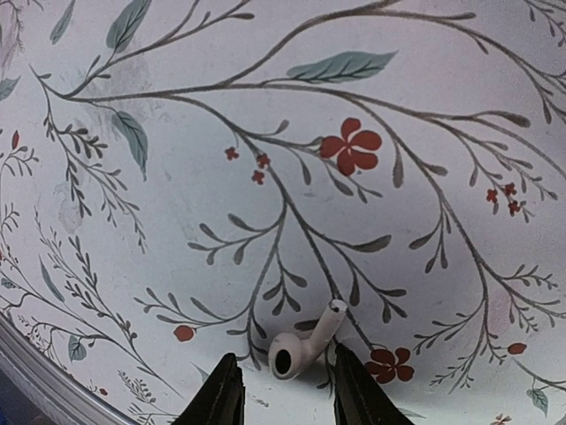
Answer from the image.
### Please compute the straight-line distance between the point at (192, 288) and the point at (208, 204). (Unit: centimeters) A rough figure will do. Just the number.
3

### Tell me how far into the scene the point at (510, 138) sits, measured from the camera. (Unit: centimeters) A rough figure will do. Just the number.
7

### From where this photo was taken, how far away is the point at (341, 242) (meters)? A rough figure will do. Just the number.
0.08

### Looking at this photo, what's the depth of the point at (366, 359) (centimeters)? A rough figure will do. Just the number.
9

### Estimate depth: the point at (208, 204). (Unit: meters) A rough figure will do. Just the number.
0.09

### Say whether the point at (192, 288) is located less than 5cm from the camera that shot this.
No

